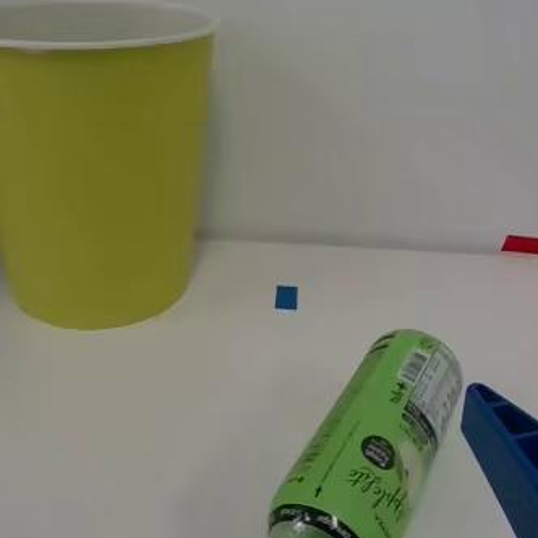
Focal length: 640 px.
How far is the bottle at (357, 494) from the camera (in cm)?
30.7
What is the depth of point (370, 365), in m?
0.389
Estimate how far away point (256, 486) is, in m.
0.374
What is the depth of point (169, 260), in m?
0.515
